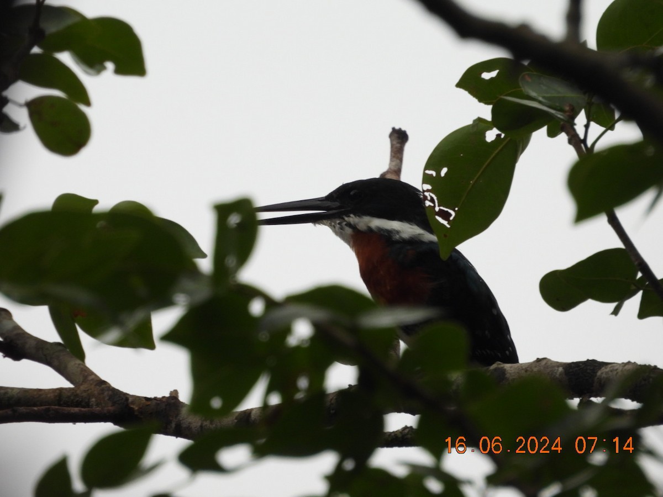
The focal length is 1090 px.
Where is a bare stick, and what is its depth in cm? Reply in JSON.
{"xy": [395, 153], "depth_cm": 59.1}
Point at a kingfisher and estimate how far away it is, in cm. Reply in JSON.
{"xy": [407, 259], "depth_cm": 56.9}
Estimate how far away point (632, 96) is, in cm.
26.6
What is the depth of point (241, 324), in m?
0.28
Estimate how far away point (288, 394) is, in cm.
28.7
